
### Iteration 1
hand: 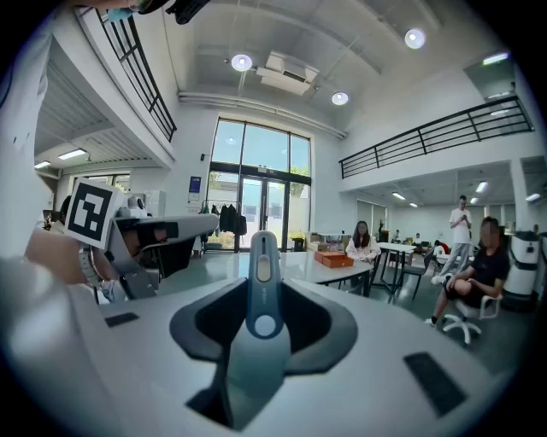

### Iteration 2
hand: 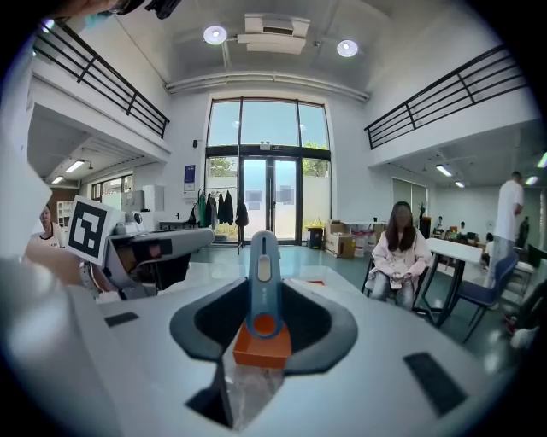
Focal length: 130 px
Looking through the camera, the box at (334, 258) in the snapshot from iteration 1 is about ninety-six centimetres away.
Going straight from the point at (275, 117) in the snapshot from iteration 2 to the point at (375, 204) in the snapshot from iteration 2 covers three hundred eighty-one centimetres.
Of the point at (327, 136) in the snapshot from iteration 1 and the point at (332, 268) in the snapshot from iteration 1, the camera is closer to the point at (332, 268) in the snapshot from iteration 1.
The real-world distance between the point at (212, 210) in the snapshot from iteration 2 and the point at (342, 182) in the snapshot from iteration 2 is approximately three hundred twenty-seven centimetres.
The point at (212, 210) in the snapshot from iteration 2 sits two hundred seventy-five centimetres from the camera.
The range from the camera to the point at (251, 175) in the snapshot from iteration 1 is three hundred seventy-nine centimetres.
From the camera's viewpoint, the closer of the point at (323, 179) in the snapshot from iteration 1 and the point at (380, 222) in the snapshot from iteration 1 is the point at (323, 179) in the snapshot from iteration 1.
